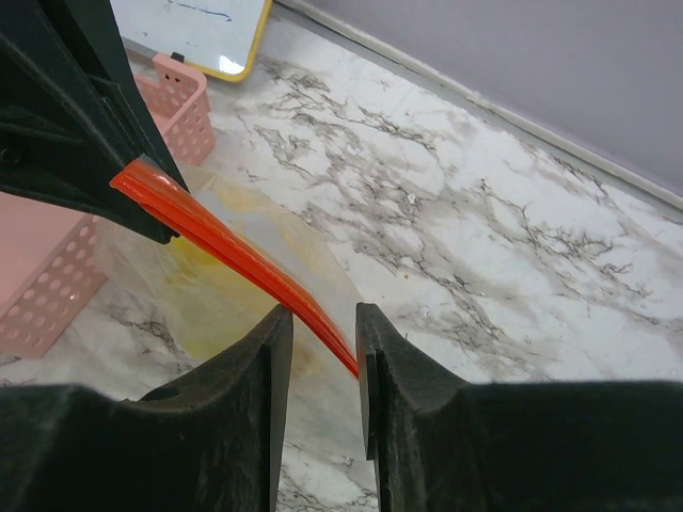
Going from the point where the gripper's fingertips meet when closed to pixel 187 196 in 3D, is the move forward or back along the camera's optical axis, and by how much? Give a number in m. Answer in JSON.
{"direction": "back", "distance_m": 0.022}

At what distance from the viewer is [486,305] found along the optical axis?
0.395 meters

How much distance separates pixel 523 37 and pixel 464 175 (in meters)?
0.151

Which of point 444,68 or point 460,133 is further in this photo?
point 444,68

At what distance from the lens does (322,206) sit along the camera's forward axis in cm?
43.1

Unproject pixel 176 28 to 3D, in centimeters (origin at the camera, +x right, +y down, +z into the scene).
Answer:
(-18.6, -25.7, 46.5)

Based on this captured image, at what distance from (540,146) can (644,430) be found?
510mm

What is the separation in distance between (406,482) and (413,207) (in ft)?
1.275

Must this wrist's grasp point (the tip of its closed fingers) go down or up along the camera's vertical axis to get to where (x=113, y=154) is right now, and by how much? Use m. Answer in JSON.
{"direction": "up", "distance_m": 0.048}

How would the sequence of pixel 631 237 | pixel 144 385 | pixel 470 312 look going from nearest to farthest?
1. pixel 144 385
2. pixel 470 312
3. pixel 631 237

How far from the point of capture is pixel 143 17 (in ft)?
1.537

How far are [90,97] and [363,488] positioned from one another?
32.1 centimetres

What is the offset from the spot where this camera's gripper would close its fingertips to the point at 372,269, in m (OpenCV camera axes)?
(0.035, -0.007, 0.256)

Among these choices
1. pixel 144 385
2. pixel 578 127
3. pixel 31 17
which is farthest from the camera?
pixel 578 127

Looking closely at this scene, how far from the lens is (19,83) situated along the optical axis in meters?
0.127

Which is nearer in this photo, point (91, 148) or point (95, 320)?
point (91, 148)

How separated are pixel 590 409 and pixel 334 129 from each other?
46.8cm

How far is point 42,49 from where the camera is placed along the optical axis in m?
0.114

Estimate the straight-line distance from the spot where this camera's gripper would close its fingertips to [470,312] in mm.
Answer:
275

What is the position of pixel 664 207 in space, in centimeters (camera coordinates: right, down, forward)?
(34.9, -5.5, 45.2)

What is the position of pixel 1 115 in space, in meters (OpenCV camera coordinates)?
(-0.109, -0.046, 0.133)

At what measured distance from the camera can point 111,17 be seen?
0.131 meters

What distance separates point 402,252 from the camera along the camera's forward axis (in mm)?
414

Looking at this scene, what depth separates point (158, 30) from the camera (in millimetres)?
468

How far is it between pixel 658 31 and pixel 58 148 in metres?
0.461

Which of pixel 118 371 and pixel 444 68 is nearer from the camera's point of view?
pixel 118 371

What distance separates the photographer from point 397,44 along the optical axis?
1.729 ft
